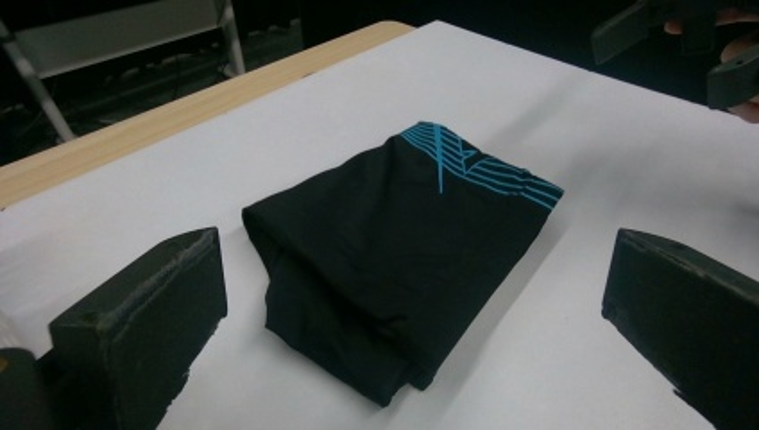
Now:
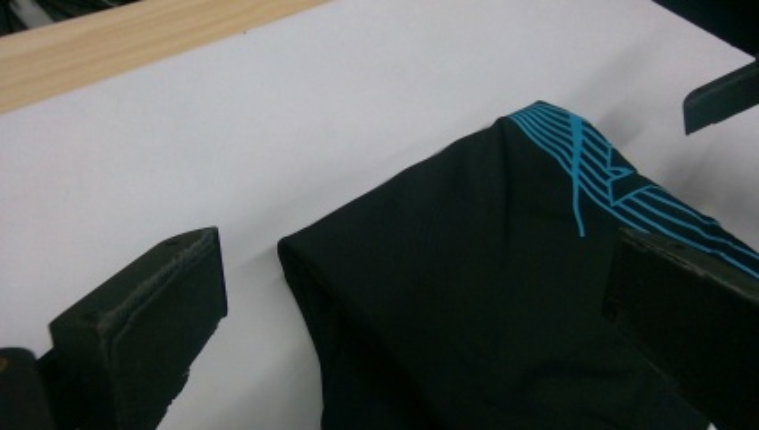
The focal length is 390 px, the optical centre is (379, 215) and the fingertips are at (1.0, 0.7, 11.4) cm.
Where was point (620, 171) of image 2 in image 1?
[469, 152]
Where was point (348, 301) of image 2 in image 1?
[279, 230]
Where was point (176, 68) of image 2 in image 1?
[182, 138]
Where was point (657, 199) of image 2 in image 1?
[492, 164]
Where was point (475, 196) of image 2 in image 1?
[366, 178]
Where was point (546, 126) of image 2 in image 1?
[420, 134]
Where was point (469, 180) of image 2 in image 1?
[364, 170]
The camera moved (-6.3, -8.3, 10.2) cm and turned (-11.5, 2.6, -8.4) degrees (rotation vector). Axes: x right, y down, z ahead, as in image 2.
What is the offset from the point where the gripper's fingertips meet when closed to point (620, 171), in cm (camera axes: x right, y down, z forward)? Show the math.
Same point in image 1: (469, 152)
Lens distortion: small
Without the rotation = (469, 152) rotated by (11.5, -2.6, 8.4) degrees = (469, 83)
Disparity in x = 469 − 620 = -151 px
Pixels from centre = 469 − 379 = 90 px
Depth = (focal length × move right − pixels from centre × move ahead) / disparity = (390 × (-6.3) − 90 × 10.2) / (-151) = (-2457 − 918) / (-151) = -3375 / (-151) = 22.4 cm
Right of the camera ≈ 14.0 cm
Down from the camera ≈ -2.6 cm
Offset = (right, down, depth) − fingertips = (14.0, -2.6, 22.4) − (1.0, 0.7, 11.4) = (13.0, -3.3, 11.0) cm
Between the fingers? no
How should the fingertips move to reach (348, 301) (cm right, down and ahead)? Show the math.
Same point in image 1: (279, 230)
Lens distortion: small
Without the rotation = (279, 230) rotated by (11.5, -2.6, 8.4) degrees = (263, 134)
Disparity in y = 134 − 301 = -167 px
Pixels from centre = 134 − 215 = -81 px
Depth = (focal length × move down − pixels from centre × move ahead) / disparity = (390 × (-8.3) − (-81) × 10.2) / (-167) = (-3237 − (-826.2)) / (-167) = -2410.8 / (-167) = 14.4 cm
Right of the camera = (x − centre x) × depth / focal length = (348 − 379) × 14.4 / 390 = -1.1 cm
Down from the camera = (y − centre y) × depth / focal length = (301 − 215) × 14.4 / 390 = 3.2 cm
Offset = (right, down, depth) − fingertips = (-1.1, 3.2, 14.4) − (1.0, 0.7, 11.4) = (-2.1, 2.5, 3.0) cm
Between the fingers? no
